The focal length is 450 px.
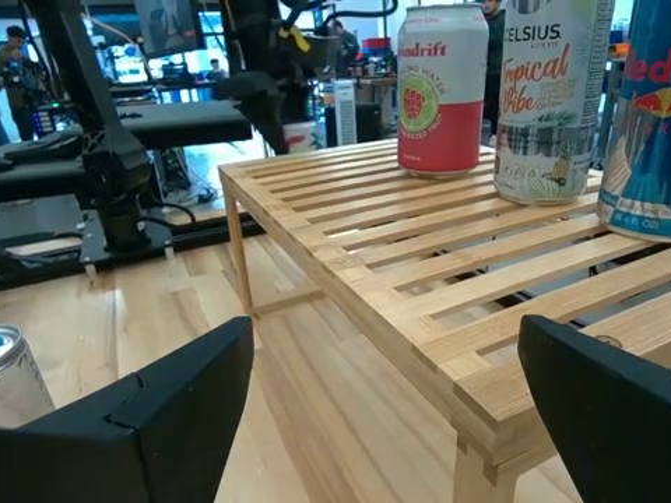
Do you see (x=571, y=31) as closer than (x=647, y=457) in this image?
No

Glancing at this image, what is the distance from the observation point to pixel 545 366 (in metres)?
0.093

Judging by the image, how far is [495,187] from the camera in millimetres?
297

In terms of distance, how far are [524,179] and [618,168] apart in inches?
2.26

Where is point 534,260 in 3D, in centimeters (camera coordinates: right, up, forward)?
(9.4, -0.4, 21.0)

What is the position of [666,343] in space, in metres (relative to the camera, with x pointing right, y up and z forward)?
(0.114, -0.032, 0.150)

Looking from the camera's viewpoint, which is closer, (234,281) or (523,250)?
(523,250)

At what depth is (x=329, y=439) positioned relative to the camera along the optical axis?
33.6 cm

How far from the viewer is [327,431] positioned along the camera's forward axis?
0.343 metres

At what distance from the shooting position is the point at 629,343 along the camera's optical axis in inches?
5.96

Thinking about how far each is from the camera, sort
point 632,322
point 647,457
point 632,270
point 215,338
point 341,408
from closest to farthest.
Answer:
point 647,457 < point 215,338 < point 632,322 < point 632,270 < point 341,408

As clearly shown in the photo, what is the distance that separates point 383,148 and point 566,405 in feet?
1.339

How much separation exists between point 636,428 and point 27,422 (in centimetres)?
28.2

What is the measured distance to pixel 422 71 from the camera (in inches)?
12.58

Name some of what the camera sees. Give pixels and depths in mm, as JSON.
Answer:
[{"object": "pale Celsius", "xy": [548, 97], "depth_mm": 248}]

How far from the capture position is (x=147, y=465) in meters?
0.061

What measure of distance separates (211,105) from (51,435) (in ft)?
4.436

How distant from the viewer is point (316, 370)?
0.411m
